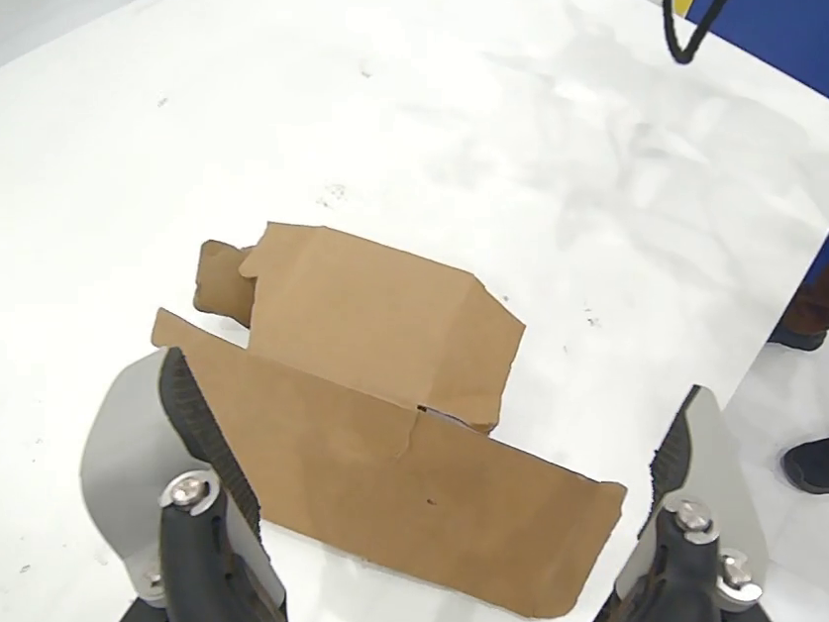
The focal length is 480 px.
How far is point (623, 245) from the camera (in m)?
0.32
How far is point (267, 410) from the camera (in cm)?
20.9
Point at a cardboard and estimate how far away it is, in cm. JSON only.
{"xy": [367, 339], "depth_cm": 21.2}
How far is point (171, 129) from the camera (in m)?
0.34
